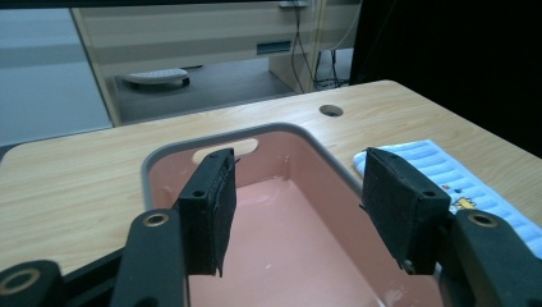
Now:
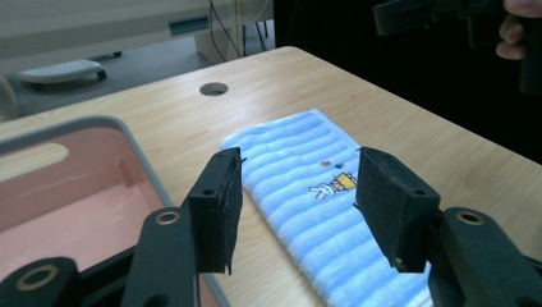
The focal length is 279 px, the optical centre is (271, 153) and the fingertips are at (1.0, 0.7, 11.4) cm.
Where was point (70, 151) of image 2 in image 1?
[258, 146]
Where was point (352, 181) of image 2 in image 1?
[471, 204]
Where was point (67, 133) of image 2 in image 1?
[264, 132]
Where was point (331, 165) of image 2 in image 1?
[451, 189]
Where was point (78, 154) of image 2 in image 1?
[262, 149]
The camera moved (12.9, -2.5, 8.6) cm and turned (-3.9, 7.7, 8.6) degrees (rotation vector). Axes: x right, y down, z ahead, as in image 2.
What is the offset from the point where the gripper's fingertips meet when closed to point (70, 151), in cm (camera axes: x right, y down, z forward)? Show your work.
Match in image 1: (258, 146)
Lens distortion: small
Without the rotation = (258, 146) rotated by (3.9, -7.7, -8.6) degrees = (218, 132)
Parallax in x = 218 − 70 = 148 px
Pixels from centre = 218 − 271 = -53 px
Depth = (focal length × move right − pixels from centre × move ahead) / parallax = (279 × 12.9 − (-53) × 8.6) / 148 = (3599.1 − (-455.8)) / 148 = 4054.9 / 148 = 27.4 cm
Right of the camera ≈ -19.9 cm
Down from the camera ≈ -0.2 cm
Offset = (right, down, depth) − fingertips = (-19.9, -0.2, 27.4) − (1.0, 0.7, 11.4) = (-20.9, -0.9, 16.0) cm
Would the fingertips close on that exact spot? no
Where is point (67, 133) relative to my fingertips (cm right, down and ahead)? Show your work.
Match in image 1: (264, 132)
Lens distortion: small
Without the rotation = (264, 132) rotated by (3.9, -7.7, -8.6) degrees = (221, 117)
Parallax in x = 221 − 67 = 154 px
Pixels from centre = 221 − 271 = -50 px
Depth = (focal length × move right − pixels from centre × move ahead) / parallax = (279 × 12.9 − (-50) × 8.6) / 154 = (3599.1 − (-430)) / 154 = 4029.1 / 154 = 26.2 cm
Right of the camera ≈ -19.4 cm
Down from the camera ≈ -1.9 cm
Offset = (right, down, depth) − fingertips = (-19.4, -1.9, 26.2) − (1.0, 0.7, 11.4) = (-20.4, -2.6, 14.8) cm
Would the fingertips close on that exact spot? no
